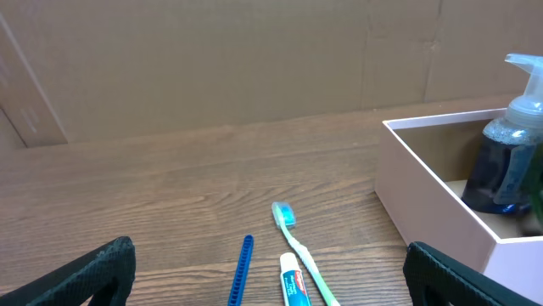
I'm teleoperating. How do I nudge the gripper in its own frame to get to the blue razor at (x=239, y=272)? Round it.
Answer:
1 inch left, then 6 inches down, then 5 inches forward.
From the camera, how far is the small toothpaste tube at (x=294, y=285)? Round it.
Answer:
Approx. 10 inches.
How far must the end effector travel sideways and vertically to aim directly at the small toothpaste tube at (x=294, y=285)? Round it.
Answer:
1 inch right, then 5 inches down.
Is the target, the green toothbrush at (x=297, y=242), left or right of where the fingers are?
Answer:
Right.
Going 10 inches along the direction the fingers point: short of the green toothbrush at (x=297, y=242) still? (yes/no)
Answer:
No.
